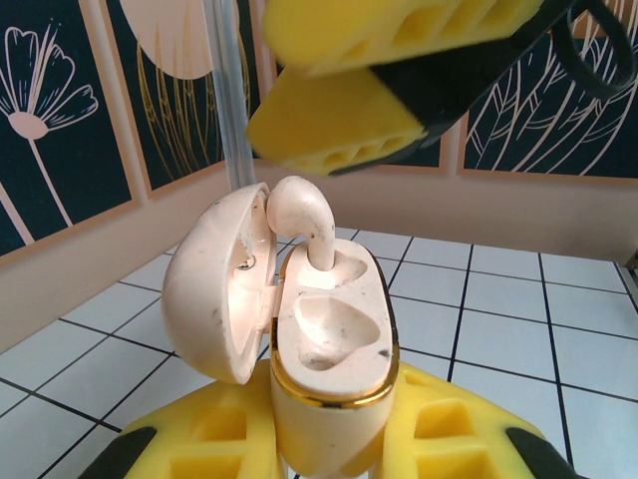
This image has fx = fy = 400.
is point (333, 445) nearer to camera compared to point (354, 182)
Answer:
yes
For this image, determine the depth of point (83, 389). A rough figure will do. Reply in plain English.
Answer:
It's roughly 41 centimeters from the lens.
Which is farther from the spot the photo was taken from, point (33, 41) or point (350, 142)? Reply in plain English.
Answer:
Point (33, 41), by depth.
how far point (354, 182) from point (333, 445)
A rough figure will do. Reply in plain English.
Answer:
My estimate is 73 centimeters.
